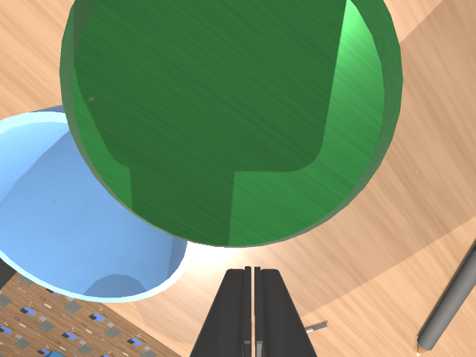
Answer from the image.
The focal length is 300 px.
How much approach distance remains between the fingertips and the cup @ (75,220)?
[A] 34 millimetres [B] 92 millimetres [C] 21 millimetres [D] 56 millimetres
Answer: A
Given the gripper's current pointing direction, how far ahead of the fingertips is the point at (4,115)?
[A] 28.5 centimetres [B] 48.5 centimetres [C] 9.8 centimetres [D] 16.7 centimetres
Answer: C
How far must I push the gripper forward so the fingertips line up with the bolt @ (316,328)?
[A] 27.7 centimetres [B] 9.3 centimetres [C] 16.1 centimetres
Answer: B
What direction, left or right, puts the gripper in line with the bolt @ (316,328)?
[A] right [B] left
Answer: A
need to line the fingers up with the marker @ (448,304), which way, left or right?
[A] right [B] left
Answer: A
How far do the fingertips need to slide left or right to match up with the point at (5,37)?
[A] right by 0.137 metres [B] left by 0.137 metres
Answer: B
